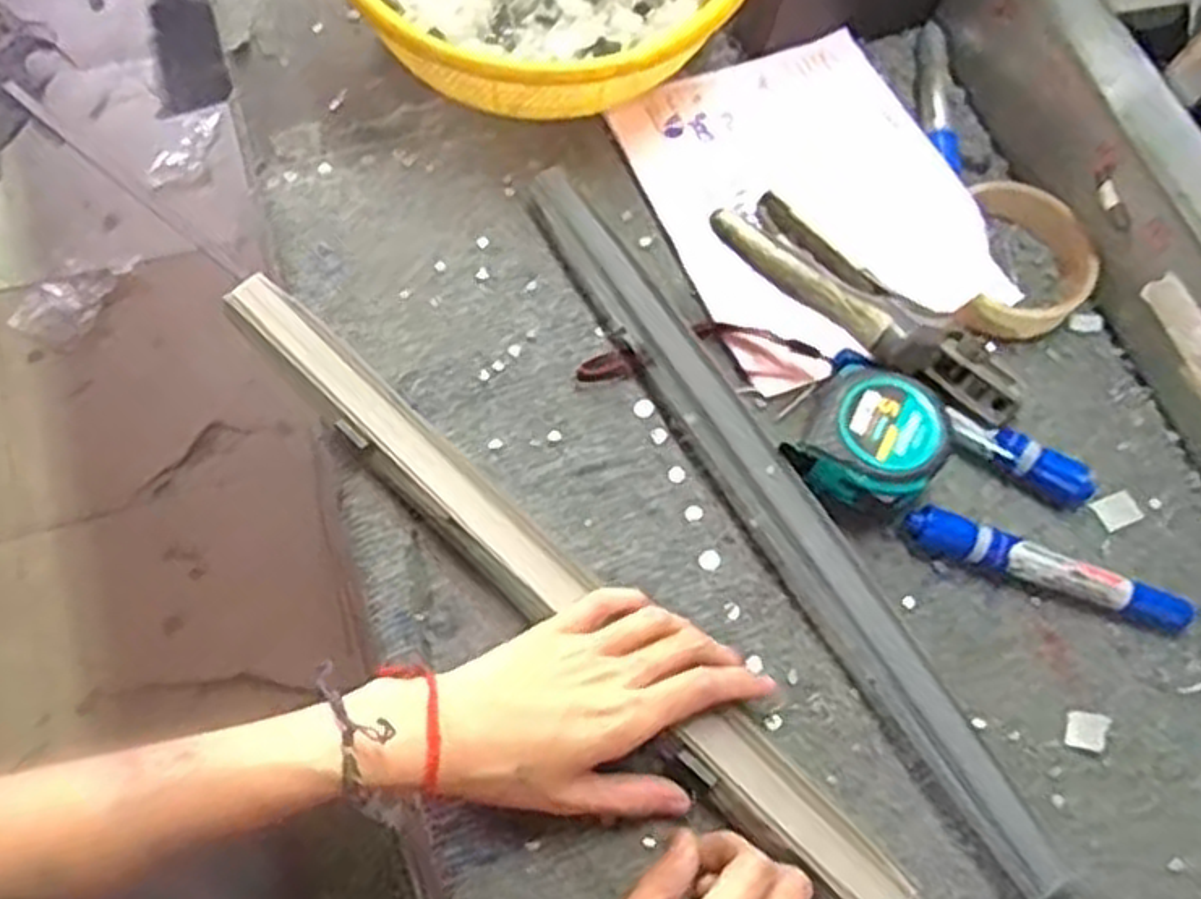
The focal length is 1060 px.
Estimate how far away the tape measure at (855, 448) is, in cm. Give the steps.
Edges: (780, 446), (952, 446)
Actual size ≈ 8.3 cm
Apparent size = 952 - 780 = 172 px
Depth = focal length * actual size / apparent size = 1060 * 8.3 / 172 = 51.2 cm
